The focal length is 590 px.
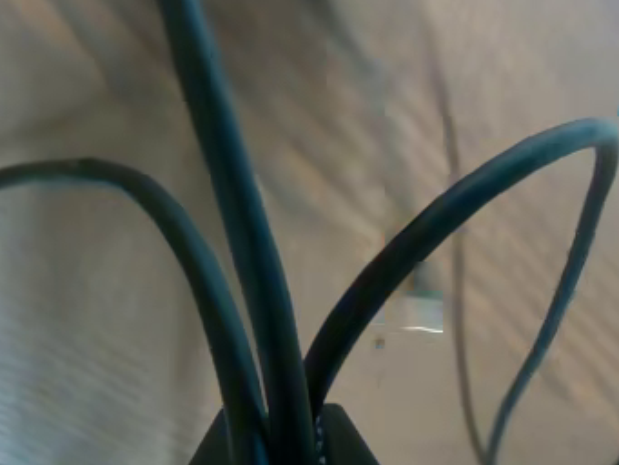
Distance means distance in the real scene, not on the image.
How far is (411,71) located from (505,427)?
7.00 inches

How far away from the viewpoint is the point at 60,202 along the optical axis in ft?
0.606

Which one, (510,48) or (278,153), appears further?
(510,48)

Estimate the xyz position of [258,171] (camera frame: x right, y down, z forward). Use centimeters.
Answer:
(-1.9, -2.3, 21.8)

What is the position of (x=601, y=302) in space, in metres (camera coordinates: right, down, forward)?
(0.157, 0.037, 0.328)

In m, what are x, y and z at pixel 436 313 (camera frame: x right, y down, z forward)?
(0.056, 0.036, 0.269)

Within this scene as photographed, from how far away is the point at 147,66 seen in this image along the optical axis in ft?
0.641

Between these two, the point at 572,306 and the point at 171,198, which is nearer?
the point at 171,198

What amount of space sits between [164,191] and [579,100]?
22.4cm

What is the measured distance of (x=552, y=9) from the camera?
0.292 meters

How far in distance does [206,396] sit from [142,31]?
5.15 inches

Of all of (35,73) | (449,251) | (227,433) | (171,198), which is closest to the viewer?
(227,433)

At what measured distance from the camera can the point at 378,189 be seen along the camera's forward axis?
0.811ft

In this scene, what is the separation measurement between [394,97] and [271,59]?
59 millimetres

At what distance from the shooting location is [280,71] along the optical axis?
22.0 centimetres

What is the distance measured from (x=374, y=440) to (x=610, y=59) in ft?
0.760

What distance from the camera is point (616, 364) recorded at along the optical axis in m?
0.338

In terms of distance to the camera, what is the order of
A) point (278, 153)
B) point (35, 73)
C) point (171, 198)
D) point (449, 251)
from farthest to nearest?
1. point (449, 251)
2. point (278, 153)
3. point (171, 198)
4. point (35, 73)

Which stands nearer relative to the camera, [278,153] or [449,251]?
[278,153]

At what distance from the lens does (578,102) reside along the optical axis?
1.005 ft

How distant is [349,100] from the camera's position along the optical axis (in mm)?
236

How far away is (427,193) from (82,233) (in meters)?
0.146

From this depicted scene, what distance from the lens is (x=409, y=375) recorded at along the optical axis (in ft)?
0.864
